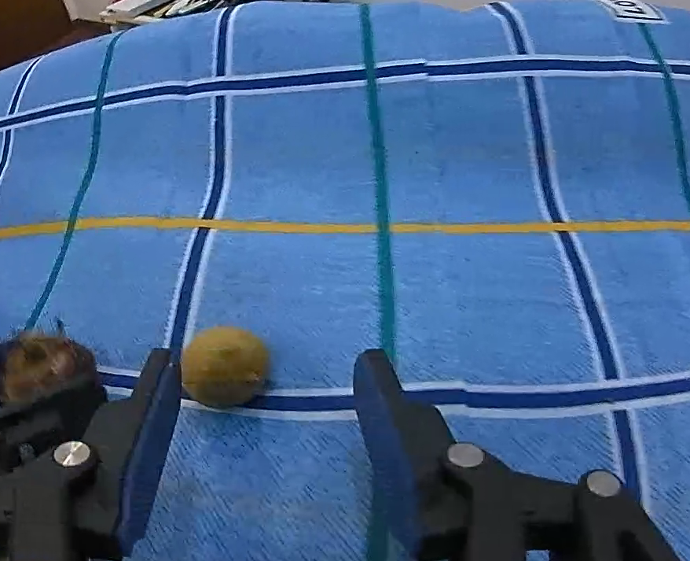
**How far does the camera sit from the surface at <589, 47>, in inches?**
7.5 inches.

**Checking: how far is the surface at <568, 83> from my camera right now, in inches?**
7.5 inches.

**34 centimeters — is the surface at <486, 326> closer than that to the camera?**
Yes.

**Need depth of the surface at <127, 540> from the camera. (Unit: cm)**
6.3 centimeters.

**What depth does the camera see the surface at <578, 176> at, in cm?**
19.7 centimeters.

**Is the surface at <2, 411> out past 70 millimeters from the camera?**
Yes.

